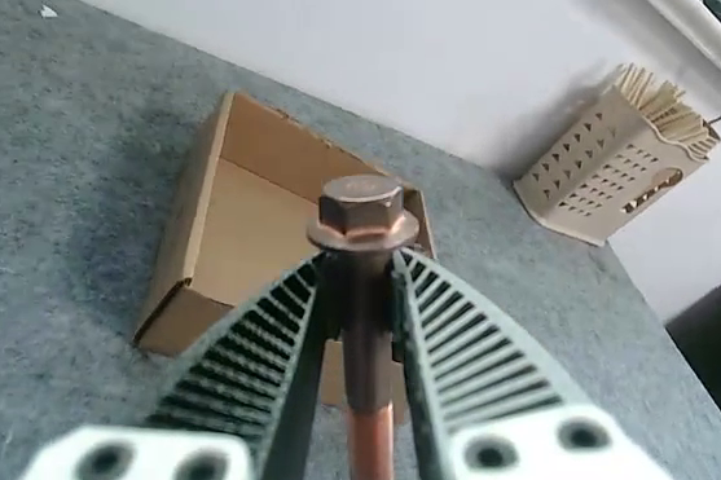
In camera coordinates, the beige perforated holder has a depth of 610 mm.
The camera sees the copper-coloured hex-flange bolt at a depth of 112 mm.
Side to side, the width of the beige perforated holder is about 156 mm.
